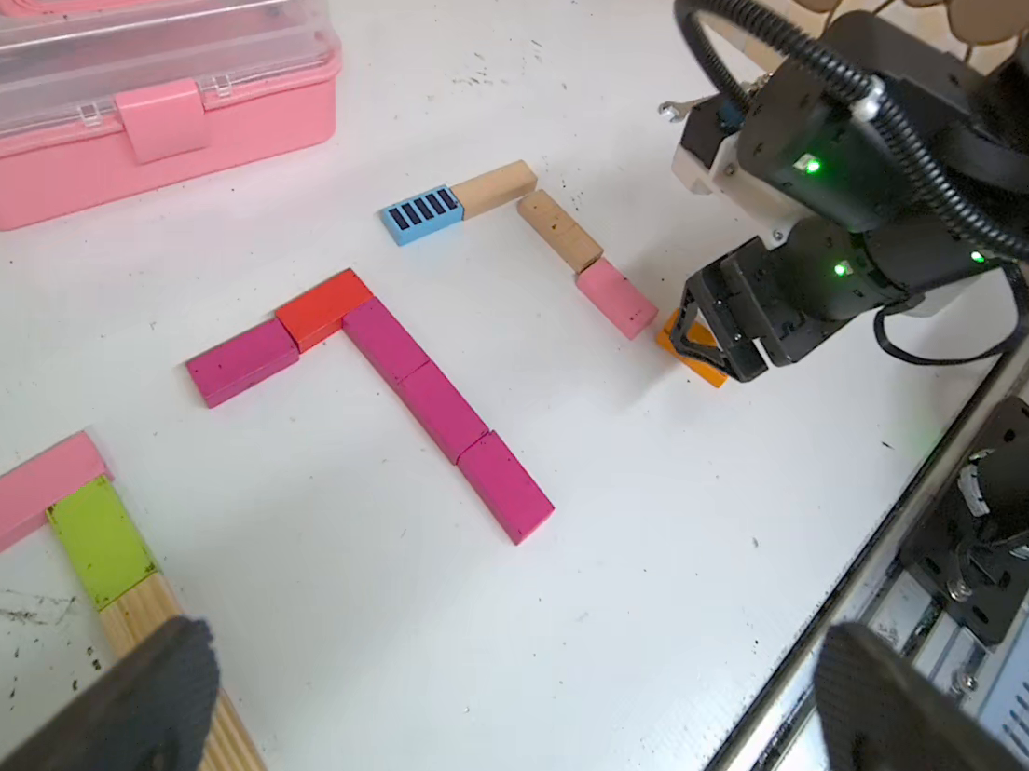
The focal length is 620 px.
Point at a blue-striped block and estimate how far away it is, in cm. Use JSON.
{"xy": [425, 213], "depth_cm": 47.9}
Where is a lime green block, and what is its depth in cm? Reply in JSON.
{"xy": [89, 520], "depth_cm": 31.9}
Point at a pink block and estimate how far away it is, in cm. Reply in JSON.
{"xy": [3, 512], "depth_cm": 31.4}
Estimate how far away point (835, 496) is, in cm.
42.6
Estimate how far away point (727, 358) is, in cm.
37.9
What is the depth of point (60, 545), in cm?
32.2
